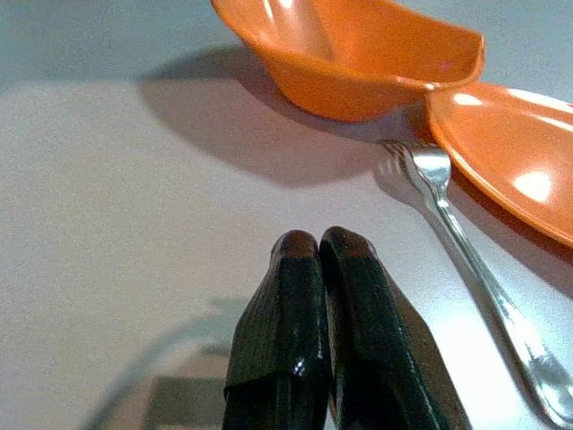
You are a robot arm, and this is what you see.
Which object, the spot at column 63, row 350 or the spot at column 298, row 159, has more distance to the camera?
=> Of the spot at column 63, row 350 and the spot at column 298, row 159, the one farther from the camera is the spot at column 298, row 159.
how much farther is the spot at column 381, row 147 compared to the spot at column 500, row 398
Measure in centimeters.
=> Relative to the spot at column 500, row 398, the spot at column 381, row 147 is further back by 10.9cm.
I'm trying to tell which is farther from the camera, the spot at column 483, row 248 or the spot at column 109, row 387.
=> In this photo, of the spot at column 483, row 248 and the spot at column 109, row 387, the more distant one is the spot at column 483, row 248.
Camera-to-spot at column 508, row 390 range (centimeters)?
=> The camera depth at the spot at column 508, row 390 is 13.7cm.
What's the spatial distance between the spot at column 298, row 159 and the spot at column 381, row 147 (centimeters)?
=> The actual distance between the spot at column 298, row 159 and the spot at column 381, row 147 is close to 6.0cm.
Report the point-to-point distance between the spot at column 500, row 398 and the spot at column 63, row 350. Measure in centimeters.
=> The vector from the spot at column 500, row 398 to the spot at column 63, row 350 has a length of 15.9cm.
